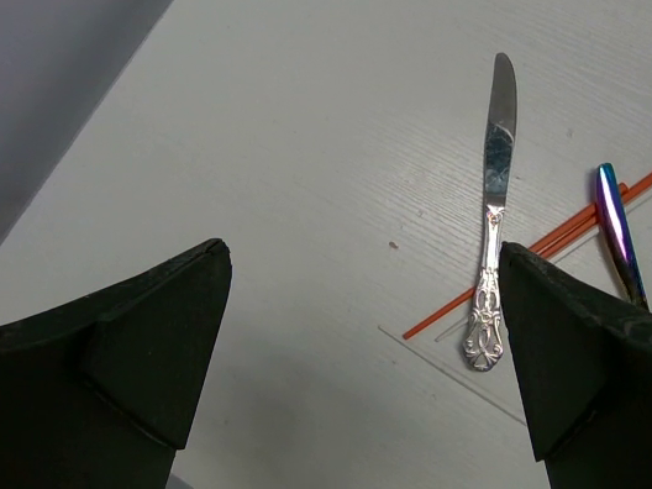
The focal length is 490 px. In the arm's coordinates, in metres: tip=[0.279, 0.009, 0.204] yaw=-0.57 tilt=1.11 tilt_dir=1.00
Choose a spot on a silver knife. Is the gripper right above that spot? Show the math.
Silver knife: at (483, 347)
Going straight down, the gripper lands at: (371, 284)
Offset right in the image: about 0.076 m
Offset up in the image: about -0.042 m
Image right, in the arm's axes = (cos(yaw), sin(yaw)) = (cos(-0.57), sin(-0.57)) = (0.842, -0.540)
Image up, in the arm's axes = (-sin(yaw), cos(yaw)) = (0.540, 0.842)
Move = offset right * image right + offset up * image up = 0.076 * (0.842, -0.540) + (-0.042) * (0.540, 0.842) = (0.041, -0.076) m
Goal = tip + move = (0.279, 0.009) + (0.041, -0.076) = (0.320, -0.067) m
Length of the move = sqrt(0.041^2 + (-0.076)^2) = 0.086 m
Lined up (within 0.02 m)? 0.086 >= 0.02, so no
